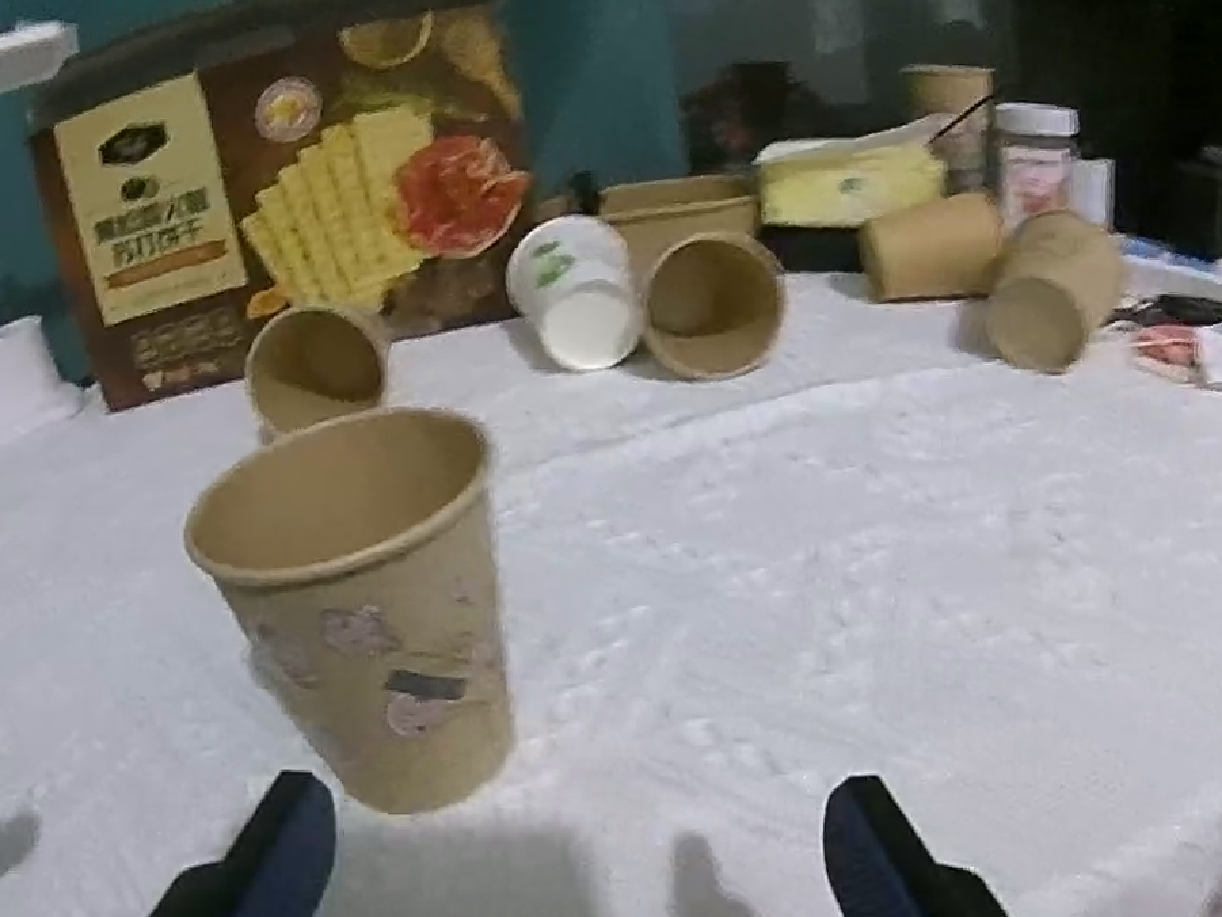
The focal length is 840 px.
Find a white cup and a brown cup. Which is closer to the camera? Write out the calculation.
White cup: at (573, 285), depth ≈ 41.1 cm
Brown cup: at (331, 499), depth ≈ 21.3 cm
Compare the depths: 21.3 < 41.1
Closer: brown cup
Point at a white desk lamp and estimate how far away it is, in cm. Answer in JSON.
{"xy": [7, 388], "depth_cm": 51.8}
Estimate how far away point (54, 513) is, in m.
0.40
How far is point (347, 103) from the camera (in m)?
0.45
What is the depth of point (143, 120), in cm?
42.5
